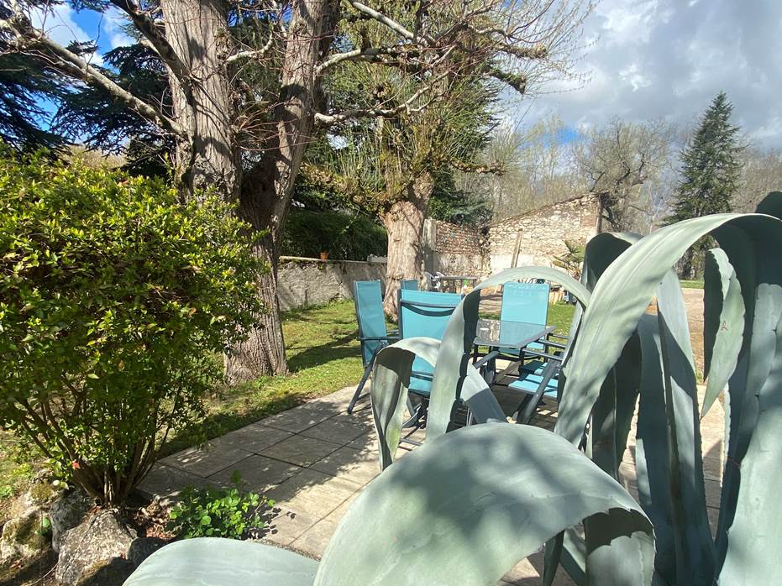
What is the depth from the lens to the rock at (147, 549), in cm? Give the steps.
Opposite edges: (131, 563), (164, 539)
Physical size across the view ≈ 18.2 cm
Size in pixels = sqrt((164 - 131)^2 + (563 - 539)^2) = 41 px
Focal length ≈ 470 px
Distance from the camera = focal length * physical size / size in pixels = 470 * 18.2 / 41 = 208.6 cm
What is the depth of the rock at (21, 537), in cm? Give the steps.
Opposite edges: (25, 510), (25, 559)
Physical size across the view ≈ 25.5 cm
Size in pixels = 559 - 510 = 49 px
Distance from the camera = focal length * physical size / size in pixels = 470 * 25.5 / 49 = 244.6 cm
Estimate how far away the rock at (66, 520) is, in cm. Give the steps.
Opposite edges: (90, 499), (52, 548)
Physical size across the view ≈ 32.5 cm
Size in pixels = sqrt((90 - 52)^2 + (548 - 499)^2) = 62 px
Distance from the camera = focal length * physical size / size in pixels = 470 * 32.5 / 62 = 246.4 cm
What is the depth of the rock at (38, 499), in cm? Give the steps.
Opposite edges: (11, 506), (61, 489)
Physical size across the view ≈ 29.4 cm
Size in pixels = sqrt((61 - 11)^2 + (506 - 489)^2) = 53 px
Distance from the camera = focal length * physical size / size in pixels = 470 * 29.4 / 53 = 260.7 cm
